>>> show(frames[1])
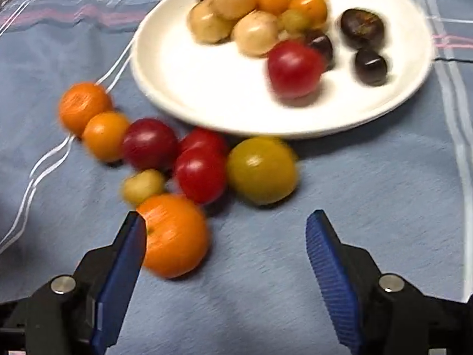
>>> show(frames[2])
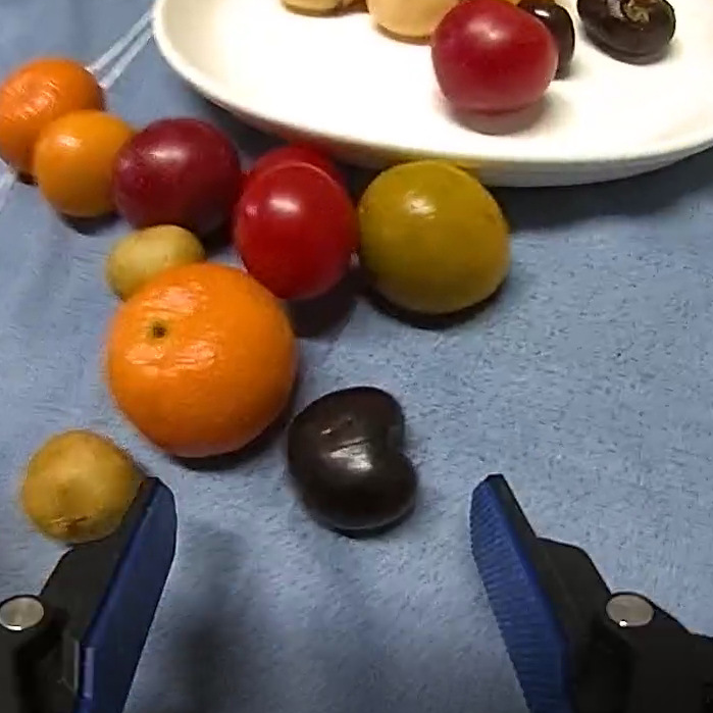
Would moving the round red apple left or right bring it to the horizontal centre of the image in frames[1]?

Right

